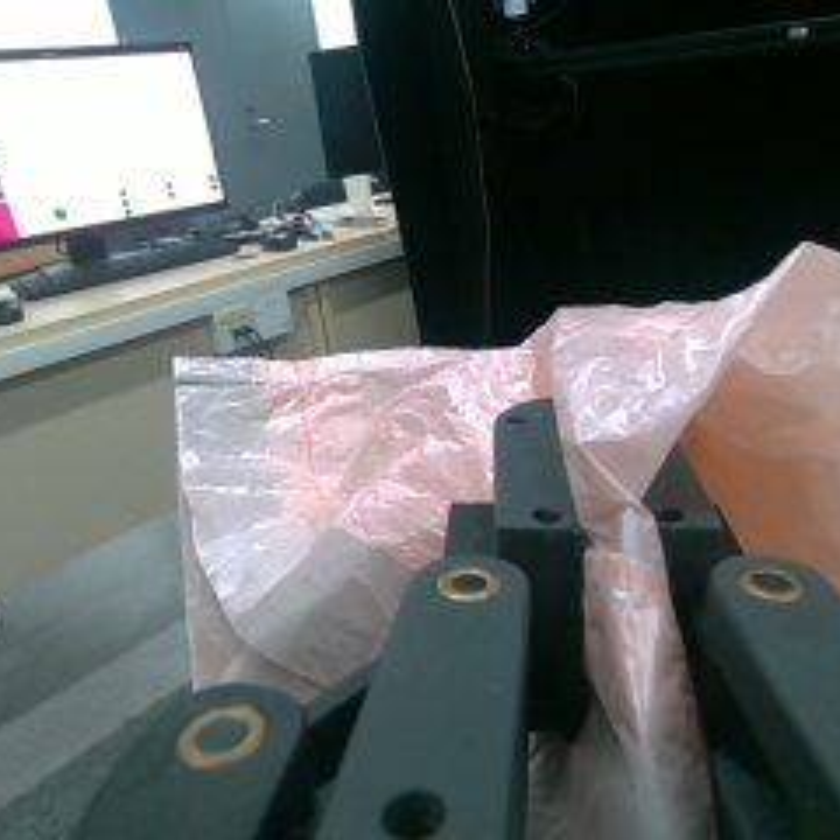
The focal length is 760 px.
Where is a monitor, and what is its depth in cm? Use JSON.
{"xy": [47, 145], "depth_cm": 149.3}
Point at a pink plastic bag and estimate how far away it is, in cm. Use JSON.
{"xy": [334, 446], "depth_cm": 15.6}
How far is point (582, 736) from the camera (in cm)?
8.3
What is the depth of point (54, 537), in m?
1.331
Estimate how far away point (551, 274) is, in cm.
158.3
